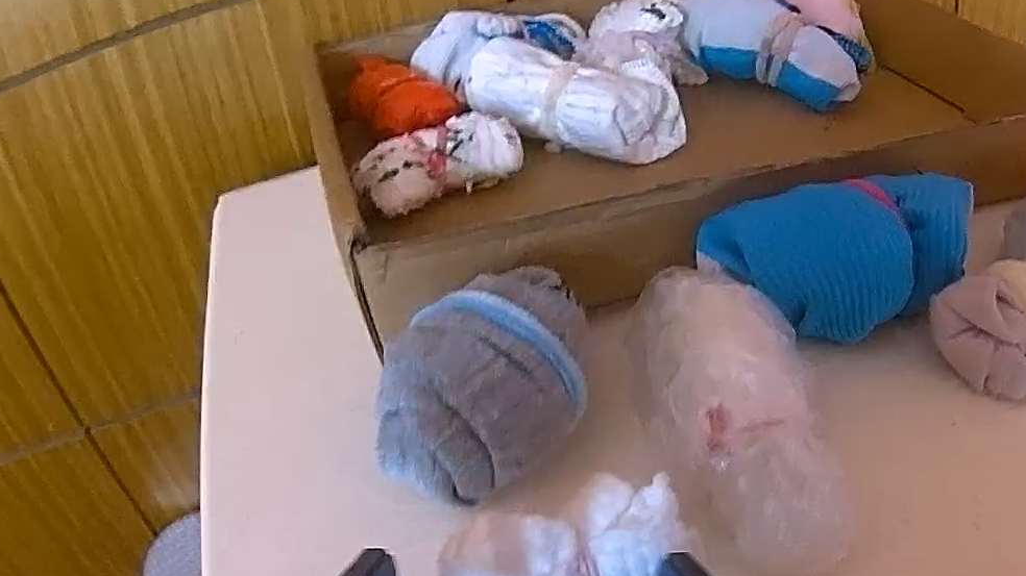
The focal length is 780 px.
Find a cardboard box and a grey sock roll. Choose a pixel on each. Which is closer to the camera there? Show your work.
Cardboard box: at (953, 97), depth ≈ 33.8 cm
Grey sock roll: at (479, 389), depth ≈ 16.8 cm
Depths: 16.8 < 33.8
Answer: grey sock roll
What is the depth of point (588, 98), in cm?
29.3
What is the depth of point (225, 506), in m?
0.204
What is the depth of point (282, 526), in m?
0.197
